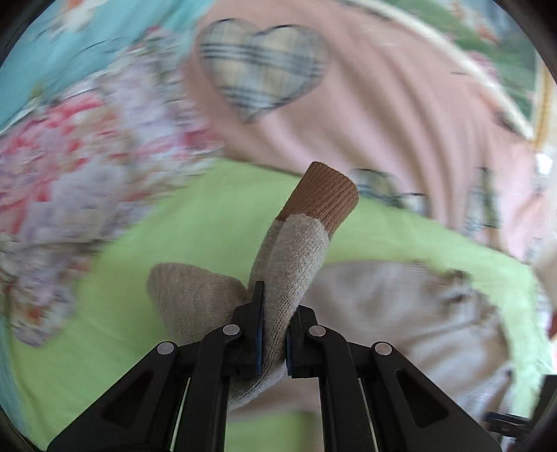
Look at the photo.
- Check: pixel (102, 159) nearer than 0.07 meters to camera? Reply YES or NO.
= NO
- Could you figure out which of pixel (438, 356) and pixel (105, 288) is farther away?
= pixel (438, 356)
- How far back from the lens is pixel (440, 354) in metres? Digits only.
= 0.190
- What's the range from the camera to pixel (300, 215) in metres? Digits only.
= 0.125
